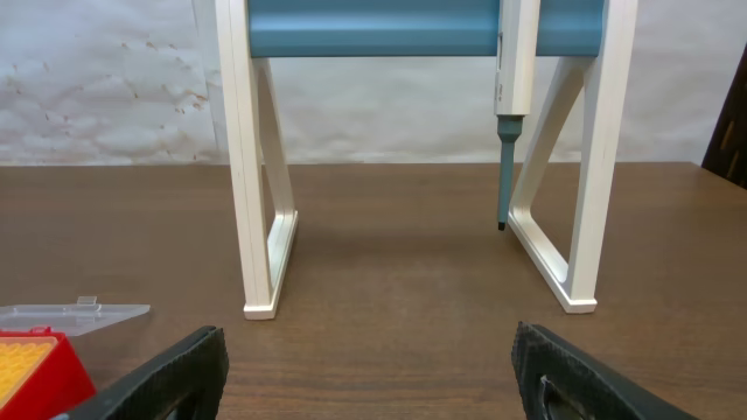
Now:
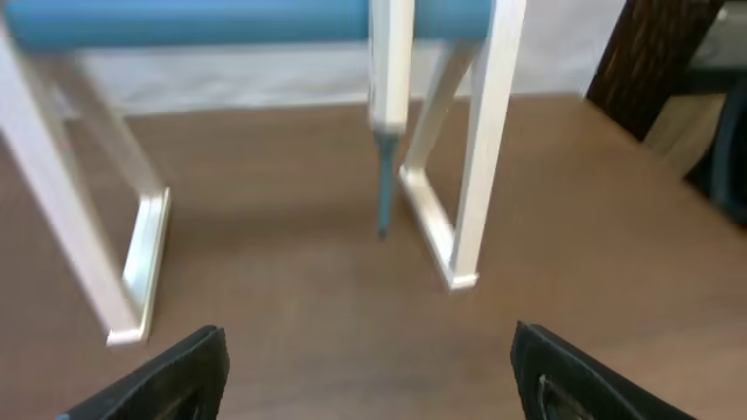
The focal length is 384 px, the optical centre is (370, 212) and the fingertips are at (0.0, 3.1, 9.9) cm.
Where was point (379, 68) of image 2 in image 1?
[509, 66]
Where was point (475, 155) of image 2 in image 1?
[591, 165]
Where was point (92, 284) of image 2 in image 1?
[247, 258]
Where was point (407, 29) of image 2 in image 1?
[533, 25]
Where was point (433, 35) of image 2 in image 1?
[551, 52]
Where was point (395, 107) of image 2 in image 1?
[522, 99]
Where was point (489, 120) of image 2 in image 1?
[604, 127]
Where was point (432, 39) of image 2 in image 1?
[549, 57]
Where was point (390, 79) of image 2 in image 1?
[517, 72]
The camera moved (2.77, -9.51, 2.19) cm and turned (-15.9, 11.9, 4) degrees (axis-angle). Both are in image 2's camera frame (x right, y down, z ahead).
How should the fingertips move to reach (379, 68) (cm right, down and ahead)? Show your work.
In image 1: (509, 66)
Lens distortion: small
With the camera's turn undone = (509, 66) rotated by (15.9, -11.9, -4) degrees = (423, -70)
Shift in y = -70 − 68 = -138 px
Pixels from centre = -70 − 212 = -282 px
Depth = (focal length × move down − pixels from centre × move ahead) ÷ shift = (384 × (-9.51) − (-282) × 2.19) ÷ (-138) = (-3651.84 − (-617.58)) ÷ (-138) = -3034.26 ÷ (-138) = 22.0 cm
Right of the camera = (x − centre x) × depth ÷ focal length = (379 − 370) × 22.0 ÷ 384 = 0.5 cm
Down from the camera = (y − centre y) × depth ÷ focal length = (68 − 212) × 22.0 ÷ 384 = -8.2 cm
Offset = (right, down, depth) − fingertips = (0.5, -8.2, 22.0) − (0.0, 3.1, 9.9) = (0.5, -11.3, 12.1) cm
Between the fingers? no
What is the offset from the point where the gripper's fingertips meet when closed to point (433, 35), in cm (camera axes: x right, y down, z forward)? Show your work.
In image 1: (551, 52)
Lens distortion: small
With the camera's turn undone = (551, 52) rotated by (15.9, -11.9, -4) degrees = (467, -86)
Shift in y = -86 − 35 = -121 px
Pixels from centre = -86 − 212 = -298 px
Depth = (focal length × move down − pixels from centre × move ahead) ÷ shift = (384 × (-9.51) − (-298) × 2.19) ÷ (-121) = (-3651.84 − (-652.62)) ÷ (-121) = -2999.22 ÷ (-121) = 24.8 cm
Right of the camera = (x − centre x) × depth ÷ focal length = (433 − 370) × 24.8 ÷ 384 = 4.1 cm
Down from the camera = (y − centre y) × depth ÷ focal length = (35 − 212) × 24.8 ÷ 384 = -11.4 cm
Offset = (right, down, depth) − fingertips = (4.1, -11.4, 24.8) − (0.0, 3.1, 9.9) = (4.1, -14.5, 14.9) cm
Between the fingers? no
